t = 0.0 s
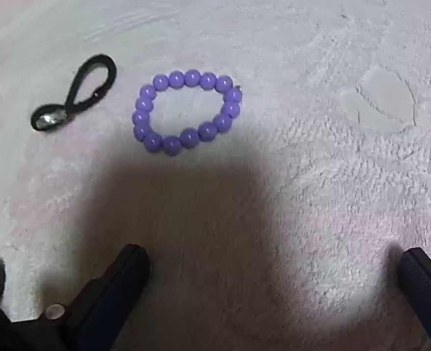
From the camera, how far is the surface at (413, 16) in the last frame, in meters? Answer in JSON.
{"answer_m": 0.183}
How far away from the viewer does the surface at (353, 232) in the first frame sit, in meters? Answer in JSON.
{"answer_m": 0.113}
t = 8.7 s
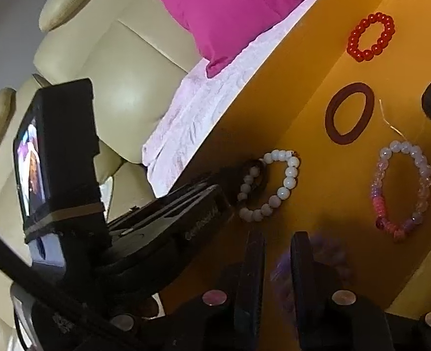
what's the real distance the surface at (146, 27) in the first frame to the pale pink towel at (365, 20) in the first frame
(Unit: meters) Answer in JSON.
{"answer_m": 0.170}
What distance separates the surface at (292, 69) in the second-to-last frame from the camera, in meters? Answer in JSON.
{"answer_m": 0.166}
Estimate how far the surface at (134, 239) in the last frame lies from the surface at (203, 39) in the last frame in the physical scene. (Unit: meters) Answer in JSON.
{"answer_m": 0.451}
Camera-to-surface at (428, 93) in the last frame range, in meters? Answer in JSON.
{"answer_m": 0.157}
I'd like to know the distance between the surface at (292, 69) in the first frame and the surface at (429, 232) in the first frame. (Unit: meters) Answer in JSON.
{"answer_m": 0.117}
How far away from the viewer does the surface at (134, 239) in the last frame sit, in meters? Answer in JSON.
{"answer_m": 0.123}
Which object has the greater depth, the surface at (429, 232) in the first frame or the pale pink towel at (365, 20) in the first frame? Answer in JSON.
{"answer": "pale pink towel at (365, 20) in the first frame"}
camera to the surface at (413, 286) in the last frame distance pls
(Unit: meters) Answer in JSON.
{"answer_m": 0.082}
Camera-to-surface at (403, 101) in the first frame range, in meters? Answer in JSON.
{"answer_m": 0.142}
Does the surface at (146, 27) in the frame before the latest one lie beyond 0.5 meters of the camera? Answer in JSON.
{"answer": false}
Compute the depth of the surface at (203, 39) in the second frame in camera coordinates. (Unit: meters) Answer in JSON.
{"answer_m": 0.491}
